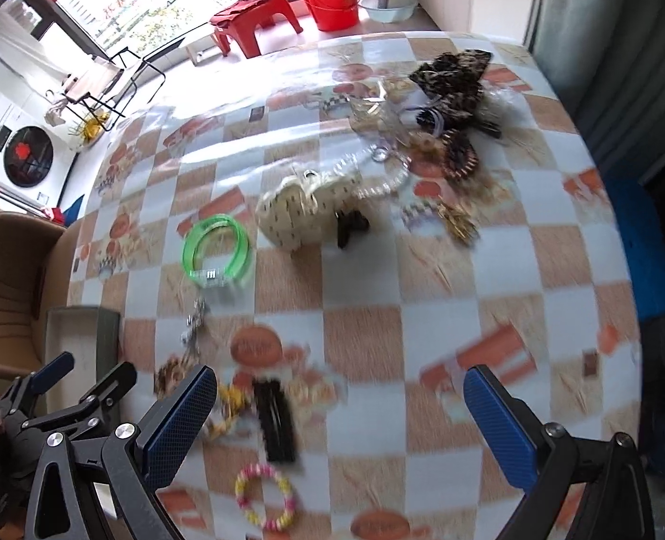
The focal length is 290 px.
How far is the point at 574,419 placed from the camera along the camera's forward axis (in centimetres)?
17.3

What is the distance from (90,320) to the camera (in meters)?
0.313

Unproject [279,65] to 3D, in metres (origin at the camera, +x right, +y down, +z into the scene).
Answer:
(-0.082, -0.311, 0.362)

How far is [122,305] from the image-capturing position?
0.314 metres

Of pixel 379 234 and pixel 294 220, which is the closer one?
pixel 294 220

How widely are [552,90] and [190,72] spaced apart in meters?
2.058

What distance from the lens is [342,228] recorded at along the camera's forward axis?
26.0cm

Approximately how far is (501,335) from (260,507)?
280mm

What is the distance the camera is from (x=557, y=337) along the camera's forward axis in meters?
0.201

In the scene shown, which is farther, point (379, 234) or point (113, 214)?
point (113, 214)

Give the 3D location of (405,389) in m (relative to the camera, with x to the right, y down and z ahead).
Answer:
(0.060, 0.098, 0.222)

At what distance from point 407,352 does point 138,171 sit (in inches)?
18.26

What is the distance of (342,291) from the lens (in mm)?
257

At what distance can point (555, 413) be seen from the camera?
0.181 meters

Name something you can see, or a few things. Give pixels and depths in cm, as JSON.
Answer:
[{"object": "flat black hair clip", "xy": [275, 422], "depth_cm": 23.1}, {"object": "leopard-print scrunchie", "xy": [452, 79], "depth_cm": 25.3}]

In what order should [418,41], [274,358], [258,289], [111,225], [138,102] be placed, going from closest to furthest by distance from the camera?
[274,358]
[258,289]
[418,41]
[111,225]
[138,102]

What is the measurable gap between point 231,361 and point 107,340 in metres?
0.190

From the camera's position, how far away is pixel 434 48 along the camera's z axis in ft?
1.029
